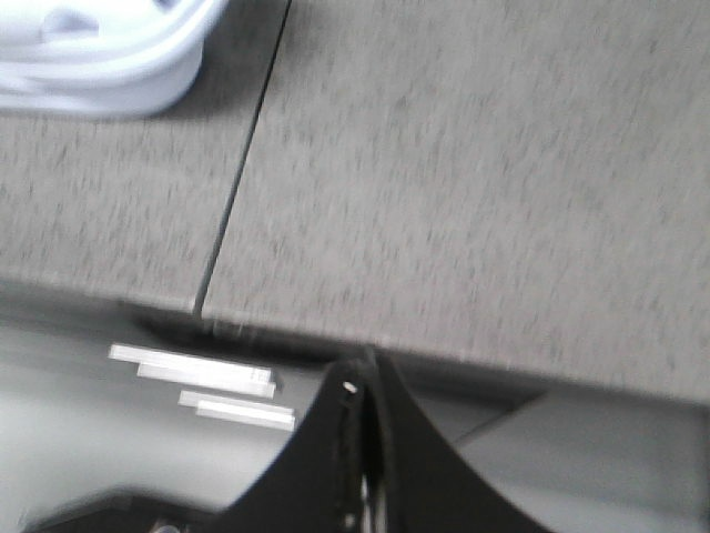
The estimated depth of the point at column 306, row 509 from the camera is six centimetres.
Looking through the camera, the point at column 91, row 298 is about twenty-nine centimetres away.
From where the picture was taken, the point at column 396, row 168 is about thirty-two centimetres away.
